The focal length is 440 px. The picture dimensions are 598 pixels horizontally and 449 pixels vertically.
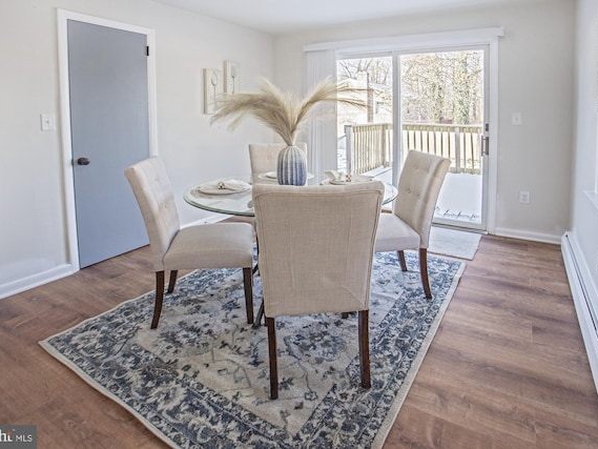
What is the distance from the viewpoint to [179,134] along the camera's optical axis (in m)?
4.21

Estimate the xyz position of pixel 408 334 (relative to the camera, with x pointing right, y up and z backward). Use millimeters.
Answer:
(589, -595, -2355)

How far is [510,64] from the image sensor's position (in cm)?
400

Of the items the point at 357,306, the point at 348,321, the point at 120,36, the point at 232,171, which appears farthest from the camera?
the point at 232,171

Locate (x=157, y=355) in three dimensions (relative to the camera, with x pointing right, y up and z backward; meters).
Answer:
(-0.70, -0.65, -2.17)

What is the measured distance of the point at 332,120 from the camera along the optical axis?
16.7 ft

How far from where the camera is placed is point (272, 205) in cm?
161

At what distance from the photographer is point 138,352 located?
7.22ft

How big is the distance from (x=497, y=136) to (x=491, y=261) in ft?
4.42

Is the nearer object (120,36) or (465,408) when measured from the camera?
(465,408)

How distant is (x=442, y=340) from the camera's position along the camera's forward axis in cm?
231

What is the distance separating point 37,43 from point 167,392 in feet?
8.35

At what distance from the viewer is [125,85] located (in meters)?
3.60

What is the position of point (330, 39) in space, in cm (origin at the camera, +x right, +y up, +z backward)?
(36, 209, -494)

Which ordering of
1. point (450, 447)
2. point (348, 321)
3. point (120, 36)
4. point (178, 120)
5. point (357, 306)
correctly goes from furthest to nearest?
1. point (178, 120)
2. point (120, 36)
3. point (348, 321)
4. point (357, 306)
5. point (450, 447)

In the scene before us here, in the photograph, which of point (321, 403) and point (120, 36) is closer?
point (321, 403)

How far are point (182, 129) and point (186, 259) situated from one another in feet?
7.24

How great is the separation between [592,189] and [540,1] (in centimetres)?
195

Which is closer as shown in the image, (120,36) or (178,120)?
(120,36)

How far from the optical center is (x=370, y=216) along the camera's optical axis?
66.8 inches

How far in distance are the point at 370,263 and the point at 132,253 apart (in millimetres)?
2655

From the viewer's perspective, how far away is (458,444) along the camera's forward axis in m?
1.57

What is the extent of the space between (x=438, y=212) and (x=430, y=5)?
205 centimetres
